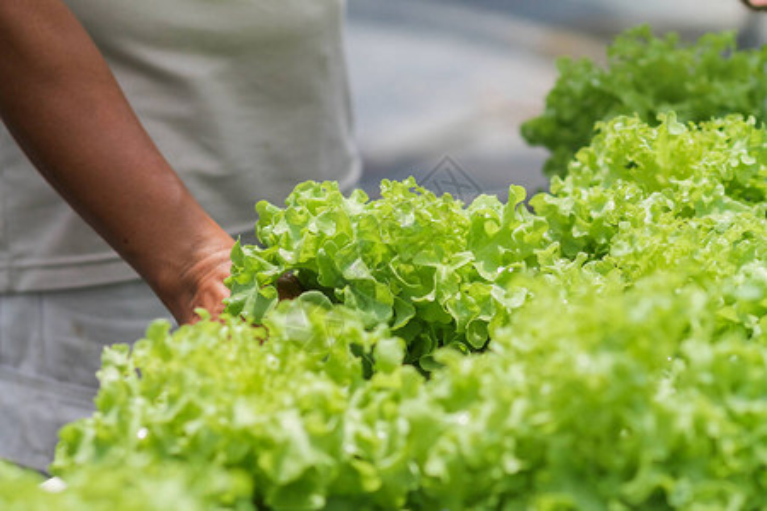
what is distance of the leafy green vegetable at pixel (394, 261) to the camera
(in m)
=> About 1.139 m.
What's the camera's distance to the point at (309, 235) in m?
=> About 1.127 m.
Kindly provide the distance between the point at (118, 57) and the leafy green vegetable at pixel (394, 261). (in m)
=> About 0.543 m.
